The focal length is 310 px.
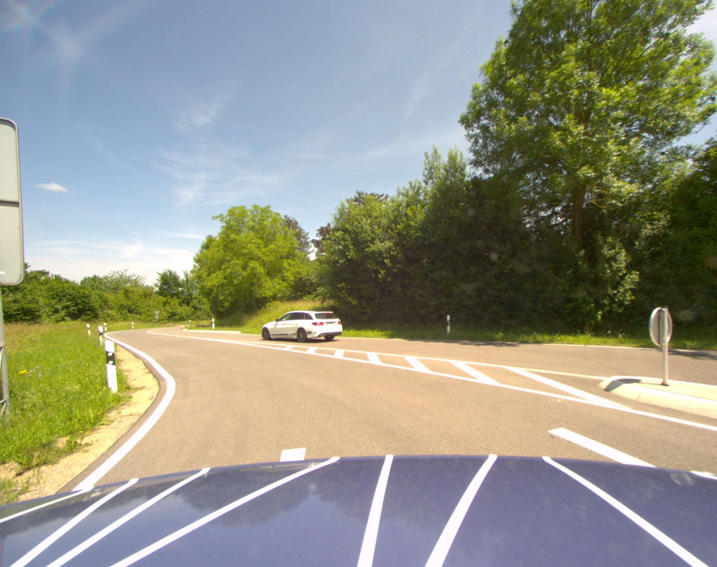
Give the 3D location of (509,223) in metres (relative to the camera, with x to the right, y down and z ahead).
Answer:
(7.71, -3.04, 14.99)

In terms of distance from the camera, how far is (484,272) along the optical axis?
15.5 meters

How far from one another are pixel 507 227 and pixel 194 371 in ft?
40.5

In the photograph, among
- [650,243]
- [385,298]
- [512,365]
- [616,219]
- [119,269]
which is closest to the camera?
[512,365]

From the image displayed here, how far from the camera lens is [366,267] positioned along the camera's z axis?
757 inches

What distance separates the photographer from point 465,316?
639 inches

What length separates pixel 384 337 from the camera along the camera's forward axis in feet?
50.6

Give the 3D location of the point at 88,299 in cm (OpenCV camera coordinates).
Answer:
(-3669, 233, 4625)

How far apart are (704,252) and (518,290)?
250 inches

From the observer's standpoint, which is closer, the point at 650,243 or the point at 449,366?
the point at 449,366

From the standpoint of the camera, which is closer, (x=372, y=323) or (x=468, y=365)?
(x=468, y=365)

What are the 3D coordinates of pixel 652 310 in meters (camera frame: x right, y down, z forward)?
(11.39, 1.03, 10.62)

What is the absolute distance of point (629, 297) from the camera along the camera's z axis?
10.2m

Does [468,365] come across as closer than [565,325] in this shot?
Yes

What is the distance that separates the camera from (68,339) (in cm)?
2225

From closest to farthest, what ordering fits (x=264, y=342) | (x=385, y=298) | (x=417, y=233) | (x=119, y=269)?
(x=264, y=342) < (x=417, y=233) < (x=385, y=298) < (x=119, y=269)

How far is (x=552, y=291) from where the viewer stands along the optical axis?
502 inches

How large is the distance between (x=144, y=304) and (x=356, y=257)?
2275 inches

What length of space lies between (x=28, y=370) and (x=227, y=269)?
69.0 feet

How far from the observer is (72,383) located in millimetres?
7796

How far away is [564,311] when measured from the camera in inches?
509

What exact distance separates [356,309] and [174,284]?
66046 millimetres

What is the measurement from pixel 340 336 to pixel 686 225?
47.3 feet
